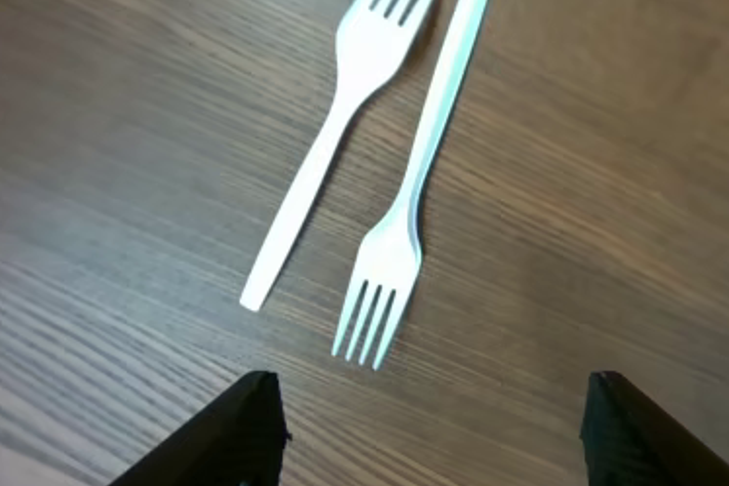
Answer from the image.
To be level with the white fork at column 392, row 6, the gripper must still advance 17.4 centimeters.
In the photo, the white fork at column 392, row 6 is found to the left of the gripper.
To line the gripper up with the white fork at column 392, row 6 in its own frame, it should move 1.8 centimeters left and 2.4 centimeters up.
